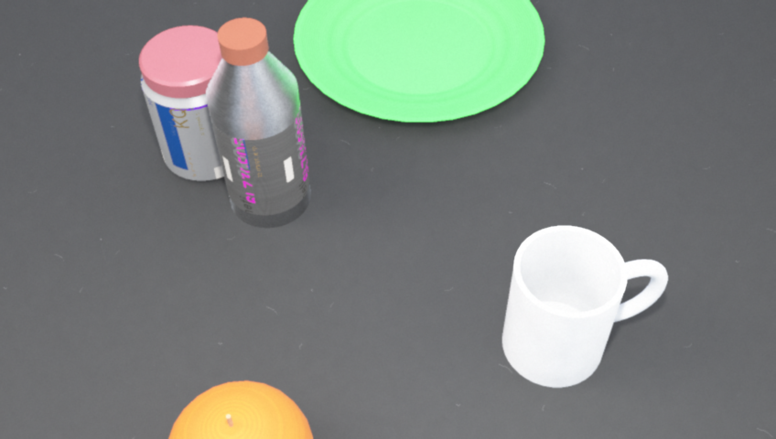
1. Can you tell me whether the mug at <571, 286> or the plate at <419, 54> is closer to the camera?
The mug
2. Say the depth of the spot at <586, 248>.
About 56.4 cm
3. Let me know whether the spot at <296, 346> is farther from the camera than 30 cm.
Yes
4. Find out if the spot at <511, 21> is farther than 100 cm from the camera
No
